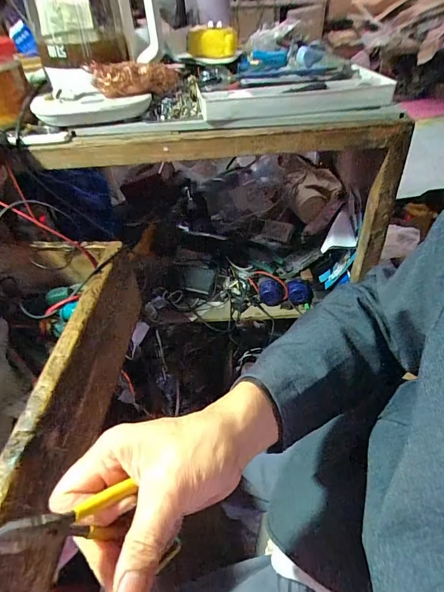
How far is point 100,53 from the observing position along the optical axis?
526 mm

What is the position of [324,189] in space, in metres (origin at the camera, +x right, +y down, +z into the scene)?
(0.233, -0.241, 0.838)

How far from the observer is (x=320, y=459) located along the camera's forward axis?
435mm

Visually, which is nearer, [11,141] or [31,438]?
[31,438]

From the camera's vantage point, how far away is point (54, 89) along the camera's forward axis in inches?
21.27

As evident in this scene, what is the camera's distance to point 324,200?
32.04 inches

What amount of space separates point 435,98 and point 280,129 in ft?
5.775

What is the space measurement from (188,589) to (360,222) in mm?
615

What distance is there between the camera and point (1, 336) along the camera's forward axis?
43.7 centimetres

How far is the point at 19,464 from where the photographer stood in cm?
29.1

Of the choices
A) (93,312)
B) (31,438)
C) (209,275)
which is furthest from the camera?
(209,275)

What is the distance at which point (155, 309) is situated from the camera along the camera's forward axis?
810 millimetres

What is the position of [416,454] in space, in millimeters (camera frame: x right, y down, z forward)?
(118, 97, 224)

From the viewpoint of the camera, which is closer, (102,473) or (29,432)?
(102,473)

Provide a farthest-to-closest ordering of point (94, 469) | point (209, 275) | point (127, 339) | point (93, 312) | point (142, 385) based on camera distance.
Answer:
point (142, 385), point (209, 275), point (127, 339), point (93, 312), point (94, 469)

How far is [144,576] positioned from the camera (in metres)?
0.206

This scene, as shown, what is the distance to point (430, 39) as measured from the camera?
6.302 ft

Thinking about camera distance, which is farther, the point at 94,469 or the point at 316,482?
the point at 316,482

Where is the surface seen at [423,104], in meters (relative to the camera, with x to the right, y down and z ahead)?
(0.979, -0.931, 1.792)

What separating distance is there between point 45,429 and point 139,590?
0.174 meters

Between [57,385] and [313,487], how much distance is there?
0.294 metres

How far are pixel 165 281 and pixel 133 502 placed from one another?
62.7cm
